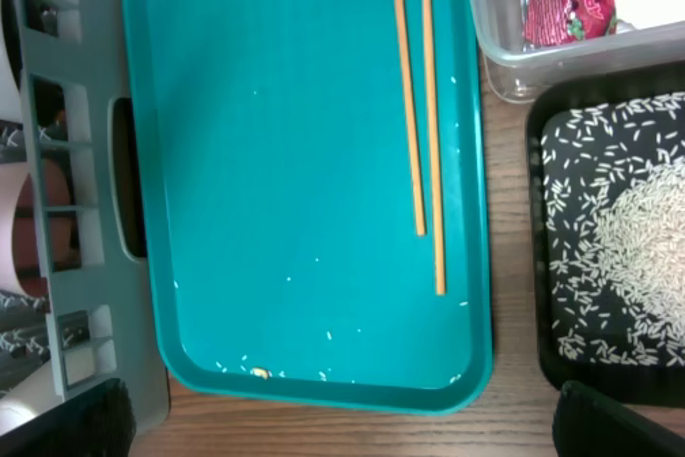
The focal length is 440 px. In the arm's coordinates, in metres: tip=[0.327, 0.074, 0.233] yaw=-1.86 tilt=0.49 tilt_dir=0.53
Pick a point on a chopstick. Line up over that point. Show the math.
Chopstick: pixel (409, 131)
Spot straight below the gripper: (464, 262)
Offset right in the image ≈ -0.041 m
Offset up in the image ≈ 0.092 m
Image right, in the arm's axes = (cos(yaw), sin(yaw)) = (cos(-1.86), sin(-1.86)) = (-0.285, -0.958)
Image up, in the arm's axes = (-sin(yaw), cos(yaw)) = (0.958, -0.285)
Move = offset right × image right + offset up × image up = -0.041 × (-0.285, -0.958) + 0.092 × (0.958, -0.285) = (0.100, 0.013) m
Goal = tip + move = (0.327, 0.074) + (0.100, 0.013) = (0.427, 0.087) m
Distance to move = √(0.100² + 0.013²) = 0.101 m
Lined up already (within 0.02 m)? 0.101 ≥ 0.02, so no
